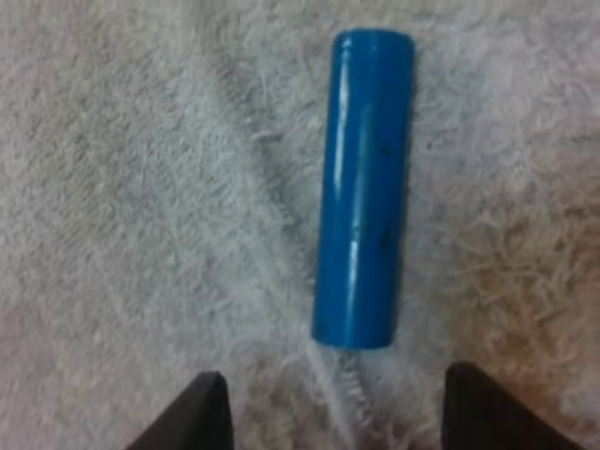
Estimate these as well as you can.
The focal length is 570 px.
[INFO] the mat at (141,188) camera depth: 16.6cm
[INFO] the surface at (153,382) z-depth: 16.2cm
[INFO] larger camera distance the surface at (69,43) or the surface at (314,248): the surface at (69,43)
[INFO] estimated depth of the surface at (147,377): 16.3cm
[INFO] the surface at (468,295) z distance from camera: 12.1cm
